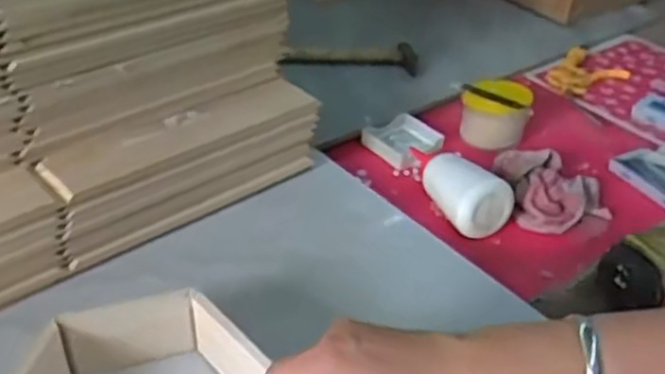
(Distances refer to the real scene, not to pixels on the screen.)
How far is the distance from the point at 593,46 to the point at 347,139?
0.509 meters

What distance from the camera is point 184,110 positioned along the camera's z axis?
2.209 feet

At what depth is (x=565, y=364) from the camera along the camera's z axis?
384 mm

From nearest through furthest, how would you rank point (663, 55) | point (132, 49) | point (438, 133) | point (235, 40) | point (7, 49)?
point (7, 49)
point (132, 49)
point (235, 40)
point (438, 133)
point (663, 55)

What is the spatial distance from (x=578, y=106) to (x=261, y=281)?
566mm

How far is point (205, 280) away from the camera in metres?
0.614

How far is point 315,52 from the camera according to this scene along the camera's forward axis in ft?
3.325

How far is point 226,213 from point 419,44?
2.103 feet

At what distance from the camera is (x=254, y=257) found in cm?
64.2

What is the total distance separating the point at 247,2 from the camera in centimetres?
68.0

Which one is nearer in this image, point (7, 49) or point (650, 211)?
point (7, 49)

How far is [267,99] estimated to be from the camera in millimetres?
731

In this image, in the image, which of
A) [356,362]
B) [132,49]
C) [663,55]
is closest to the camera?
[356,362]

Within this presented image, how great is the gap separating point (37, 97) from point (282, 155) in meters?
0.255

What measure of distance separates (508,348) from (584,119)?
2.039ft

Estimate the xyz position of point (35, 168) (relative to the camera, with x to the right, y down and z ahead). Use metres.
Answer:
(-0.251, -0.016, 0.597)

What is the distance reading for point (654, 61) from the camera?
110.7 cm

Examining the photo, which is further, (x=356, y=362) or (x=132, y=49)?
(x=132, y=49)

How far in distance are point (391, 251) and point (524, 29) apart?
680 mm

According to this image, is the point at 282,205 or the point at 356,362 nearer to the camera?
the point at 356,362

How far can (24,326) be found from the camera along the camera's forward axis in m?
0.559

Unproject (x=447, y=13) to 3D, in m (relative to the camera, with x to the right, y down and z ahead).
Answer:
(0.191, -0.288, 1.178)

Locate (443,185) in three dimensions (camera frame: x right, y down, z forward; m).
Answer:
(0.115, -0.001, 0.730)
